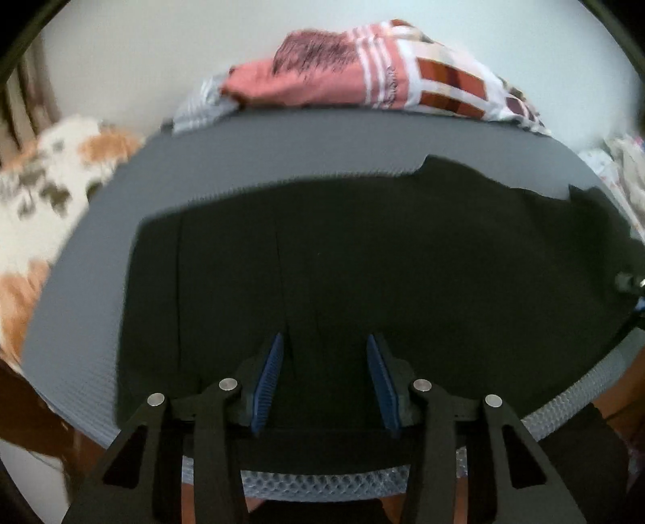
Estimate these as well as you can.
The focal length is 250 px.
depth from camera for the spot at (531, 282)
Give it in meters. 0.14 meters
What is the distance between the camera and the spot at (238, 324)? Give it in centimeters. 12 centimeters
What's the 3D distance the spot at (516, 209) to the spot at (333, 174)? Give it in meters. 0.19 meters
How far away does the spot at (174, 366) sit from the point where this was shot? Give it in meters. 0.11 meters
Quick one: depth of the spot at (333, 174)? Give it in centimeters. 24 centimeters
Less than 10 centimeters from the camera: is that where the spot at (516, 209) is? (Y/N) N
